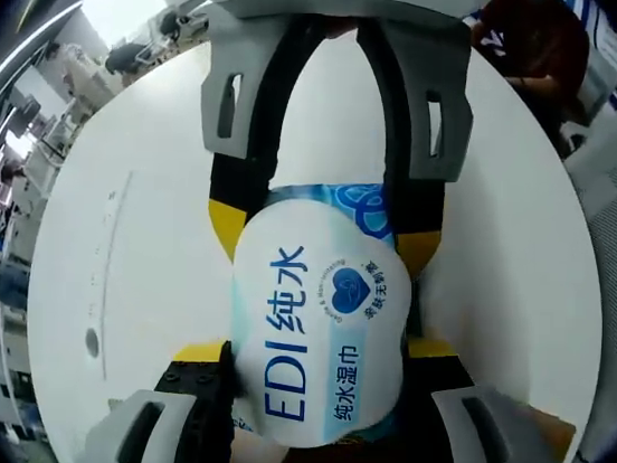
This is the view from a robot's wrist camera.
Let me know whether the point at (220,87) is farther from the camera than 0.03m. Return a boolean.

True

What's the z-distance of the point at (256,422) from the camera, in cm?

Roughly 7.5cm.

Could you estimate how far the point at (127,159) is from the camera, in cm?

Looks like 28.2cm.

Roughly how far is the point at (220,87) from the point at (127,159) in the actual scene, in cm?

It's about 33.1cm.

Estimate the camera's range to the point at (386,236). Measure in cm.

9.7cm or so.

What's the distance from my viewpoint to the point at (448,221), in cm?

The point at (448,221) sits about 15.6cm away.

